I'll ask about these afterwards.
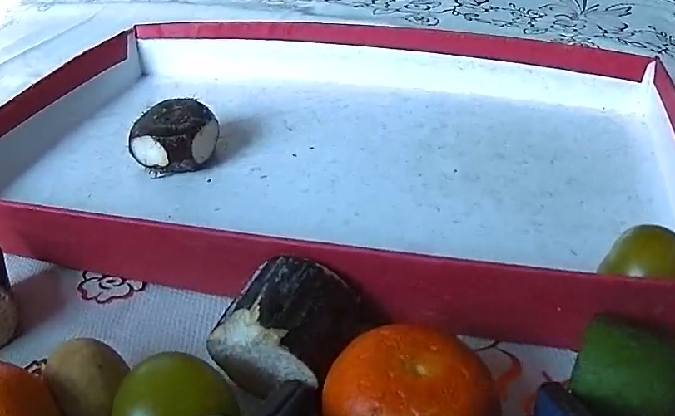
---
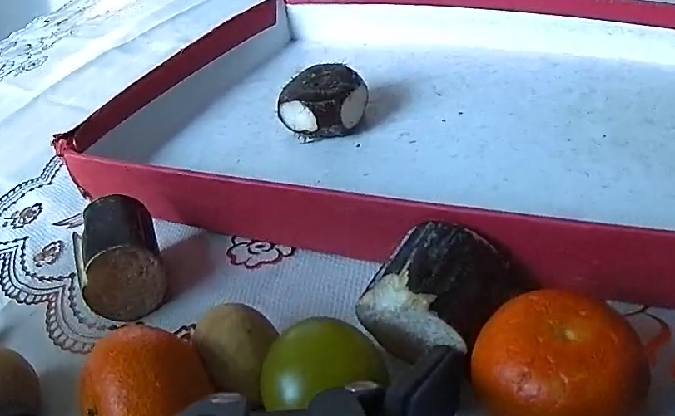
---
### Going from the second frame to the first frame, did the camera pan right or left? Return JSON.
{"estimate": "right"}

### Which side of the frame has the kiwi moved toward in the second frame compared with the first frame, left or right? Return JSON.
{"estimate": "right"}

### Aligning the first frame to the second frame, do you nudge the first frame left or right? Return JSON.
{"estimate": "right"}

